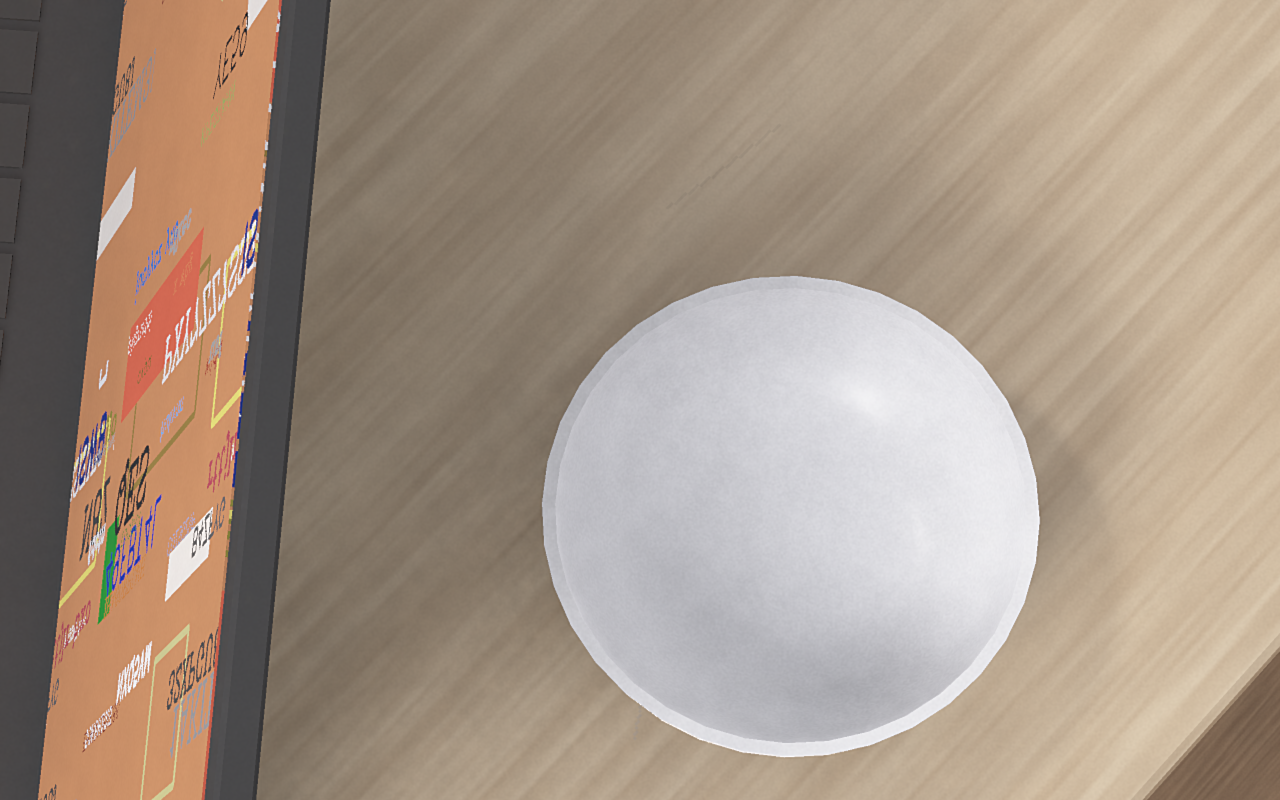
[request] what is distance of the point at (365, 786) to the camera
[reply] 39 inches
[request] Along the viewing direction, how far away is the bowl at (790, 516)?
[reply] 39 inches
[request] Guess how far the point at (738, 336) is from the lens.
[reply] 39 inches
